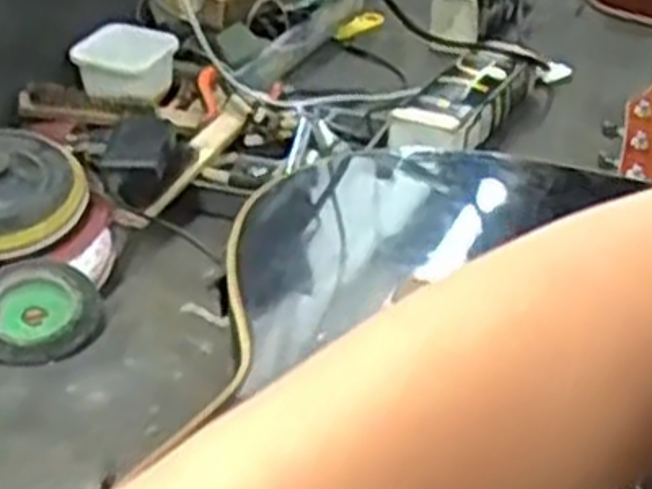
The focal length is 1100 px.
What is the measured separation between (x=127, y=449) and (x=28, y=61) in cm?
42.7

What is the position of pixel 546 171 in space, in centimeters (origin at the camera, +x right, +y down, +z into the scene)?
(14.6, -4.8, 71.8)

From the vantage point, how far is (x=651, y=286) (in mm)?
334

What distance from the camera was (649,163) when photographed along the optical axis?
0.86 meters

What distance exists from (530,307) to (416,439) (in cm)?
5.3

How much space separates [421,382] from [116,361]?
1.405ft

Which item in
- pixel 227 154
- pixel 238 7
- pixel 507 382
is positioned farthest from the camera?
pixel 238 7

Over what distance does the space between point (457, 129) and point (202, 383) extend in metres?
0.35

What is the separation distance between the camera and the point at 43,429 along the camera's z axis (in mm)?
659

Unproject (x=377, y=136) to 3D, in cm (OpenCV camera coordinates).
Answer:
(4.5, -9.4, 95.5)

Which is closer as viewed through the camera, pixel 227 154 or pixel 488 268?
pixel 488 268

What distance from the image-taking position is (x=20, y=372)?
706 mm

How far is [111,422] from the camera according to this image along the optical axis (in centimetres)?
66.0

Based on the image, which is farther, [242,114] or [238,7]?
[238,7]

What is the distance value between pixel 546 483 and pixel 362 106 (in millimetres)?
720

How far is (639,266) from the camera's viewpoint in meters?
0.34

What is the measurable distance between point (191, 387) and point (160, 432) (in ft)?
0.15

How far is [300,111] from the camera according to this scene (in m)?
0.95

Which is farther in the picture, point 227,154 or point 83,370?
point 227,154

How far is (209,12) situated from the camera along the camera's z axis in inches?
40.77

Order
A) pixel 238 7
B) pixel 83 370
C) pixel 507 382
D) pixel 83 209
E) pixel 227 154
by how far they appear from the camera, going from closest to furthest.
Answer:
pixel 507 382
pixel 83 370
pixel 83 209
pixel 227 154
pixel 238 7

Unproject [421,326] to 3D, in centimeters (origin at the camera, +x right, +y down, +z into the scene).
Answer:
(3.0, 2.6, 34.3)

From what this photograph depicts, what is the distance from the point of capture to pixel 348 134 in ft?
3.15
